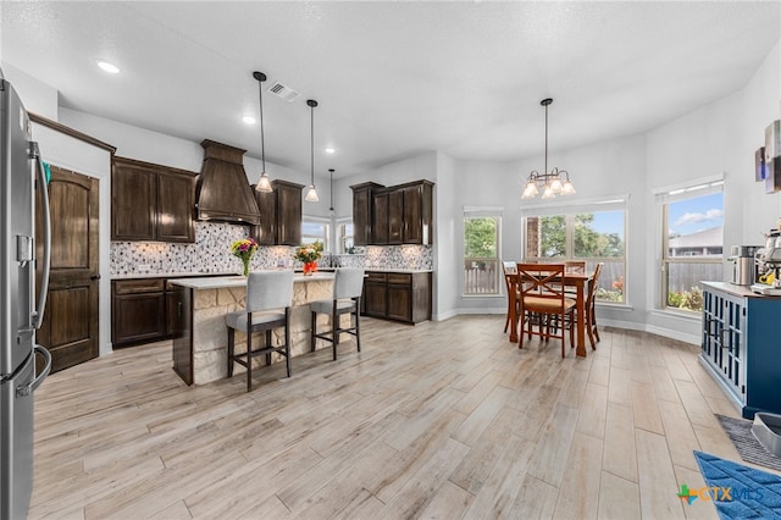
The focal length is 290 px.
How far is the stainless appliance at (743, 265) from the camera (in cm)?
265.6
